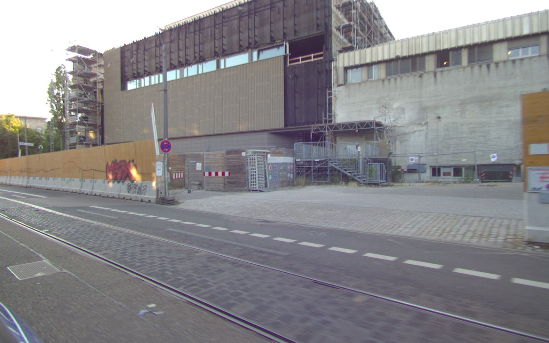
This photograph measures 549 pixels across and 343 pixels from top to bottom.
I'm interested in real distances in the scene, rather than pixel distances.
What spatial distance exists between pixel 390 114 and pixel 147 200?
824 inches

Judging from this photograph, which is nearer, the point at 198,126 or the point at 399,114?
the point at 399,114

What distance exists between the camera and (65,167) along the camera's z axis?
23546 mm

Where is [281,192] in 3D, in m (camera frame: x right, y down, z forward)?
(0.40, 1.16, 18.22)

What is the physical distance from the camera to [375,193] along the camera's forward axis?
16.3m

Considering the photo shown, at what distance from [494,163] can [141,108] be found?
41.1 m

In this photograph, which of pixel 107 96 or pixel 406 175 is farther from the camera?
pixel 107 96

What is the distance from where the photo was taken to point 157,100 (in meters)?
42.3

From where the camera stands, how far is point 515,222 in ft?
27.6

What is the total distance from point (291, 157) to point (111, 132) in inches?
1438

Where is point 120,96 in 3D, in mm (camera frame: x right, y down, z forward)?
(-22788, -10776, 46727)

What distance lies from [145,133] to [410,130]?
111 ft

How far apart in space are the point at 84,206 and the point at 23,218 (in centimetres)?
372

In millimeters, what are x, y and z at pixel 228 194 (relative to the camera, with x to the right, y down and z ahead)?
(-2612, 1281, 18310)

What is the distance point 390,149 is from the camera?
22.5 meters

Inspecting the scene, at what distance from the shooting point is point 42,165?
27.4 metres

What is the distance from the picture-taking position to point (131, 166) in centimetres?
1662

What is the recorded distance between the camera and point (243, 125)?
114ft

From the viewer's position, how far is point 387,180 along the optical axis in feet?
70.6

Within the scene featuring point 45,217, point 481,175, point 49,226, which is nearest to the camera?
point 49,226

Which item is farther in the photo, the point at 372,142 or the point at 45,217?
the point at 372,142

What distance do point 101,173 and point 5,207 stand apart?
20.2ft

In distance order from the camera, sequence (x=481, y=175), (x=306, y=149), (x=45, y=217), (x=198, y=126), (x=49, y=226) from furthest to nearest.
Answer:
(x=198, y=126)
(x=306, y=149)
(x=481, y=175)
(x=45, y=217)
(x=49, y=226)
